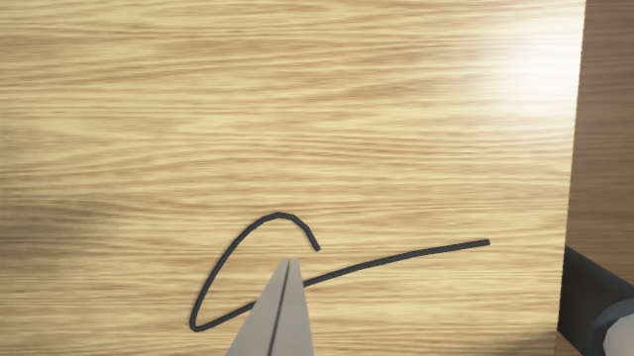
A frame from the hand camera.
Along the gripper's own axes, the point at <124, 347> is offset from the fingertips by 19.2 cm left, 20.4 cm down and 24.6 cm forward.
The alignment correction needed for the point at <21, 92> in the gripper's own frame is 26.8 cm left and 6.0 cm up.
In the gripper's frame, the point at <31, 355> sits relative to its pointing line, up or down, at 21.5 cm down.
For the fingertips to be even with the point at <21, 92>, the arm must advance 25.9 cm.
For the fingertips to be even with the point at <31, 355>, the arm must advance 24.9 cm.
